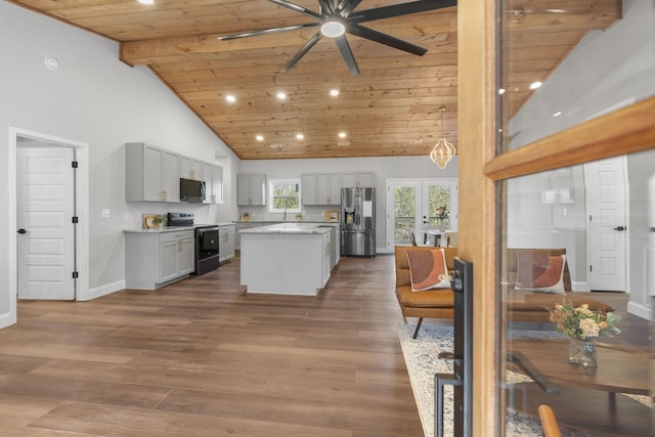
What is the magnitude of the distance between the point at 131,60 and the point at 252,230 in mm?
3183

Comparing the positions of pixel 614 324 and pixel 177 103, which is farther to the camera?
pixel 177 103

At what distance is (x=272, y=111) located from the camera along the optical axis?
21.6 feet

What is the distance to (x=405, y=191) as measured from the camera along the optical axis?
864cm

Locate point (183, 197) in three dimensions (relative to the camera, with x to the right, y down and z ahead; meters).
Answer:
(-2.68, -0.40, 5.91)

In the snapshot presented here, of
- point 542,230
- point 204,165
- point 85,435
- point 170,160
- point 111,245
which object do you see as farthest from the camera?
point 204,165

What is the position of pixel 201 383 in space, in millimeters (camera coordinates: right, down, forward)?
(-891, 1161, 2234)

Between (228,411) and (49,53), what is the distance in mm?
4538

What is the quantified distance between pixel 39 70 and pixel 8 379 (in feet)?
11.0

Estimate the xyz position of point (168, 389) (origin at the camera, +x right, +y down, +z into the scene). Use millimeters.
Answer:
(-1082, 1162, 2156)

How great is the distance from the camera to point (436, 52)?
4.82 m

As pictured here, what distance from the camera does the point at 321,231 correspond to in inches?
181

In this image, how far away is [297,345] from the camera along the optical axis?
2846 millimetres

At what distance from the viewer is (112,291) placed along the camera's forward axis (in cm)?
467

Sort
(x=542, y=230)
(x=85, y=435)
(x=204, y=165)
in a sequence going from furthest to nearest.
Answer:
(x=204, y=165) > (x=85, y=435) > (x=542, y=230)

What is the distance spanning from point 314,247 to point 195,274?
271 cm

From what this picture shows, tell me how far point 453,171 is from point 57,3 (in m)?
8.11

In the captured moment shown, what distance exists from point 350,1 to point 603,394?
271 centimetres

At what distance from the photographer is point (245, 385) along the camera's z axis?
2209mm

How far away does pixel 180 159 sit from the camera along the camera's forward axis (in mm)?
5848

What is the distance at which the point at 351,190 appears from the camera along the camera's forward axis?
813 cm

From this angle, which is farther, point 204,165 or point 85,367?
point 204,165

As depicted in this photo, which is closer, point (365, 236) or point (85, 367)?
point (85, 367)
